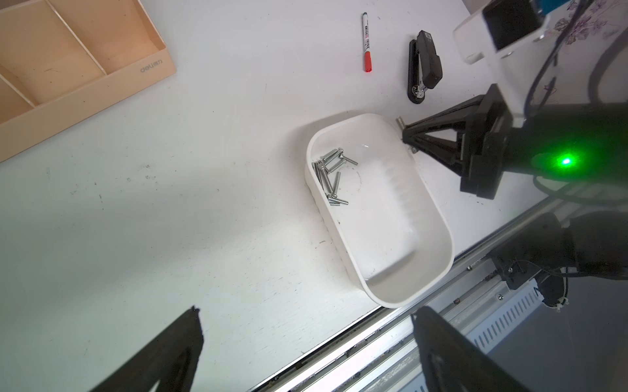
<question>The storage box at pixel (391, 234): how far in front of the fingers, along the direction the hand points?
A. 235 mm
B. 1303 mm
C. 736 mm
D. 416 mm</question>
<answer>A</answer>
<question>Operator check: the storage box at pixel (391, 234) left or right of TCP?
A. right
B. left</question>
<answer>A</answer>
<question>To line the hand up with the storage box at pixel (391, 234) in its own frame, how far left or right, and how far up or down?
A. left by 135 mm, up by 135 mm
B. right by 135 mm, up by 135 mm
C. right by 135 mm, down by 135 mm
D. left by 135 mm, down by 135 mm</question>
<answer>C</answer>
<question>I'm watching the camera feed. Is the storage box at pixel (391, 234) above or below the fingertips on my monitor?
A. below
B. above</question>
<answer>B</answer>
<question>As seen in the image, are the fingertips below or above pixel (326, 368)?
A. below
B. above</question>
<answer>B</answer>
